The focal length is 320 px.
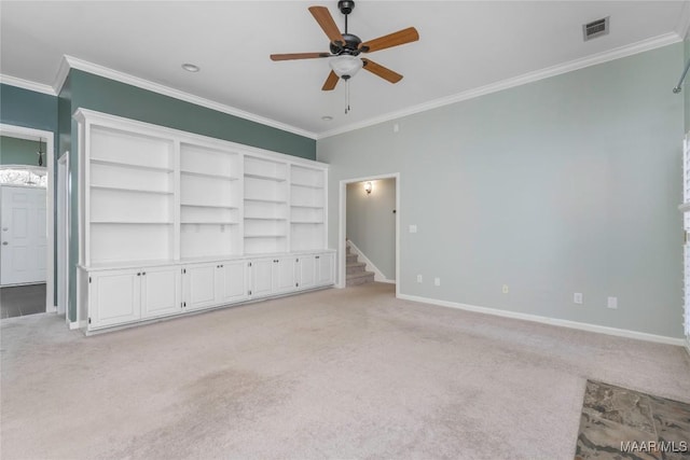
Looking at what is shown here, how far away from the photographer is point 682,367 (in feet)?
8.91

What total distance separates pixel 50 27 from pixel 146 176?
5.63 feet

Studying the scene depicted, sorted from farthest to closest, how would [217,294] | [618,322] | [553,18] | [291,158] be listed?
[291,158] > [217,294] > [618,322] > [553,18]

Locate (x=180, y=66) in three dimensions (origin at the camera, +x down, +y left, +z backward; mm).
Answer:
(-1953, 1959, -3869)

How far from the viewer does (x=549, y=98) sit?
3.96 meters

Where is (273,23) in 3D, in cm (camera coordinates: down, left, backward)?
(-194, 67, -305)

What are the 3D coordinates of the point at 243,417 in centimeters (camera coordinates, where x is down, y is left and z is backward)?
(116, 63, -201)

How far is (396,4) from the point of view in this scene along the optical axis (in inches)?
109

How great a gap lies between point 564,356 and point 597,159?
7.26 ft

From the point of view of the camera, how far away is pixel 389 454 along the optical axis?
169cm

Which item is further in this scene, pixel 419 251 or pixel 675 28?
pixel 419 251

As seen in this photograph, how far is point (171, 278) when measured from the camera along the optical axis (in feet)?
13.5

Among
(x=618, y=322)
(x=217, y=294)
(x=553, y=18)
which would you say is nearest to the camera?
(x=553, y=18)

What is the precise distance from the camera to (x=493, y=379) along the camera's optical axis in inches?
98.8

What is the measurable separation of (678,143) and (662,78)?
0.70 m

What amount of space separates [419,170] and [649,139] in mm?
2678

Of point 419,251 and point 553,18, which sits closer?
point 553,18

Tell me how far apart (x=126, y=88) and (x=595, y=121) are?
5.65m

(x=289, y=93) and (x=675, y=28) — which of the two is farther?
(x=289, y=93)

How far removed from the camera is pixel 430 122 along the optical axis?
5.04m

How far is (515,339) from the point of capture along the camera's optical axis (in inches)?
134

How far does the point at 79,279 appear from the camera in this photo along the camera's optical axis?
371cm

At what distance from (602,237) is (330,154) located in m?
4.58
